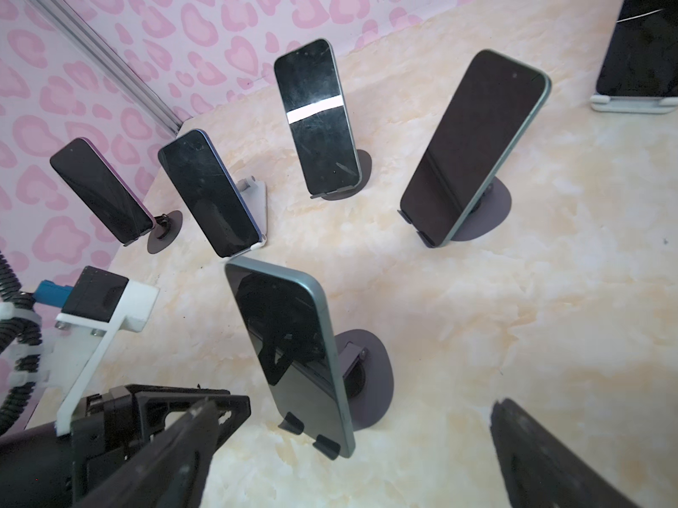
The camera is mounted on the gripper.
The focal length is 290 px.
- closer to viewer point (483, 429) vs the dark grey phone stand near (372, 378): Point (483, 429).
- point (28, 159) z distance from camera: 55.8 centimeters.
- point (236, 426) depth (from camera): 21.8 centimeters.
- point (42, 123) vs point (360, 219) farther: Point (42, 123).
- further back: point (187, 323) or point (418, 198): Point (187, 323).
